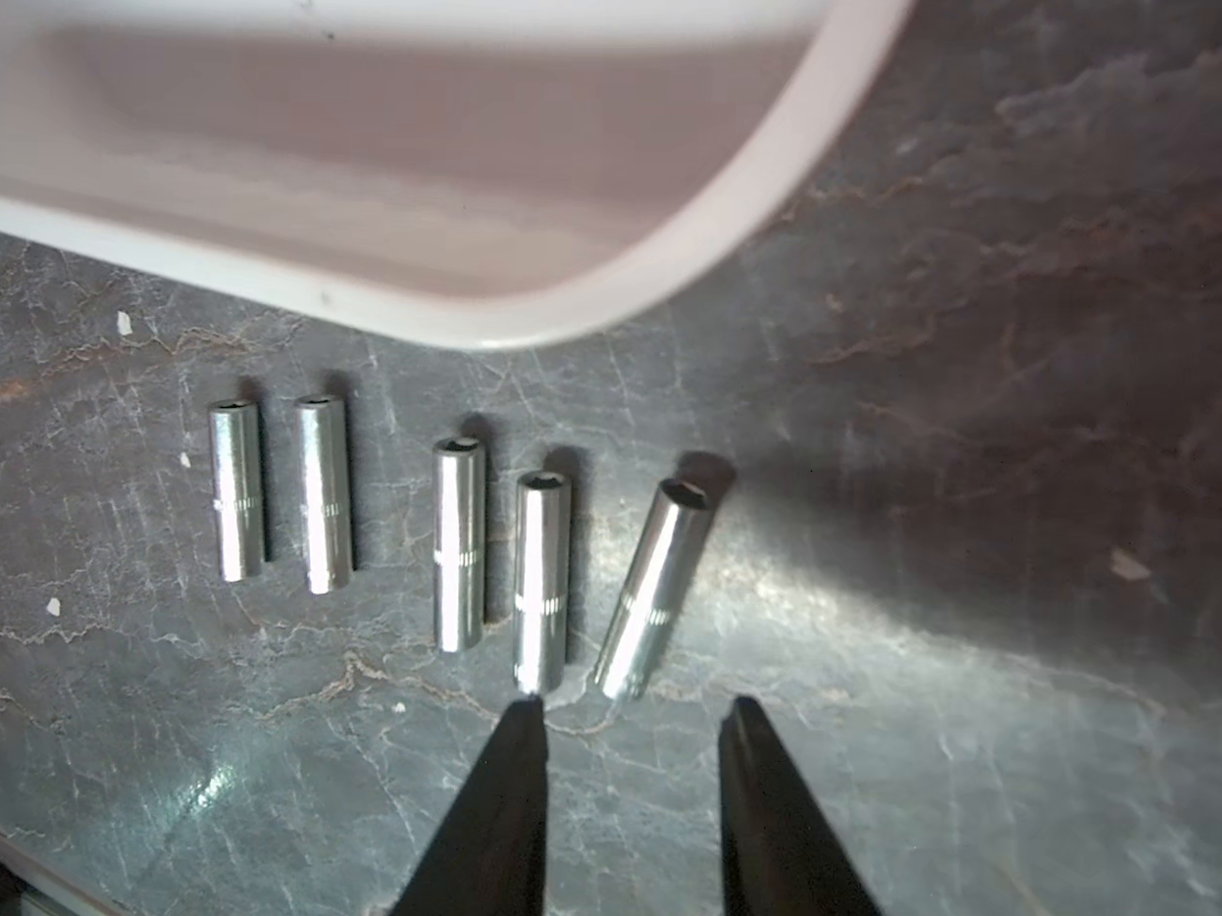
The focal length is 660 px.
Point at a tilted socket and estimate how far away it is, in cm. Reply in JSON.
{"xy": [655, 588], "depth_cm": 13.6}
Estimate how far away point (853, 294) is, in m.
0.12
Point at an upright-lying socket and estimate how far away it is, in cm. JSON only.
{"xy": [539, 584], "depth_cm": 14.6}
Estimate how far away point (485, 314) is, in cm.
7.4
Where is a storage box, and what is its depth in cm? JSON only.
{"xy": [814, 125], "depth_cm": 5.9}
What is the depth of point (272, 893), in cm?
21.4
